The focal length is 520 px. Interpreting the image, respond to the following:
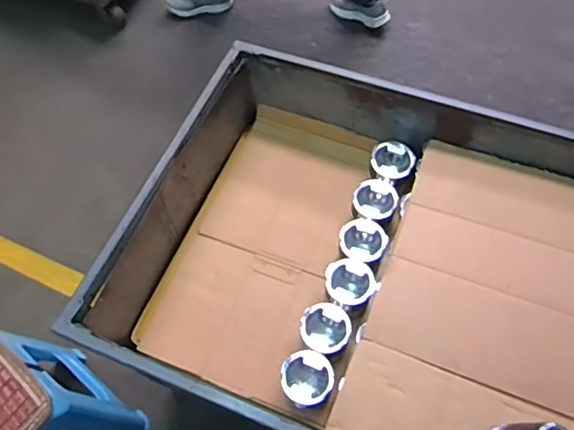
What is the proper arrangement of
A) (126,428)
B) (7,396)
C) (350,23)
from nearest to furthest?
(7,396) → (126,428) → (350,23)

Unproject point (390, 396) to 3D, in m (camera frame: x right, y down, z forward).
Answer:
(0.186, 0.326, 0.937)

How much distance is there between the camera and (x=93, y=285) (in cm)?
95.7

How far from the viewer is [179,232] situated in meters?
1.227

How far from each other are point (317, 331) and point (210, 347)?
9.73 inches

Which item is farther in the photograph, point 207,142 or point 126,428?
point 126,428

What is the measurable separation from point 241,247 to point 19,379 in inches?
21.58

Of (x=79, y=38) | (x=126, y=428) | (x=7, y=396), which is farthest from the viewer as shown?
(x=79, y=38)

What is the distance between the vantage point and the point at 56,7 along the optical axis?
95.71 inches

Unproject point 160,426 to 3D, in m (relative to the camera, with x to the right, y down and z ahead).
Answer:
(-0.356, 0.597, 1.468)

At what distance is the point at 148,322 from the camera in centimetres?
113.4

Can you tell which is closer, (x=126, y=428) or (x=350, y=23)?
(x=126, y=428)

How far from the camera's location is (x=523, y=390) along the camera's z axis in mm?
922

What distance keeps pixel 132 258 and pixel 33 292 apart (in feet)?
2.384

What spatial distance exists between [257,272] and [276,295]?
6.9 centimetres

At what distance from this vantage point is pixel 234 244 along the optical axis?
4.029 feet

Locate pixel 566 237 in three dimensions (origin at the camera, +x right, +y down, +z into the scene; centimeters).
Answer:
(57.8, 4.6, 107.5)

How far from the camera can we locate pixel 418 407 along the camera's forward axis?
926 mm

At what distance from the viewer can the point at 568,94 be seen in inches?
77.61

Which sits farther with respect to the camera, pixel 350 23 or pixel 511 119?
pixel 350 23

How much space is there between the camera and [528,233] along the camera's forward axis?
1.106m

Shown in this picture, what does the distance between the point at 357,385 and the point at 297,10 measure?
5.666 feet

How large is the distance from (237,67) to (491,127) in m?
0.591
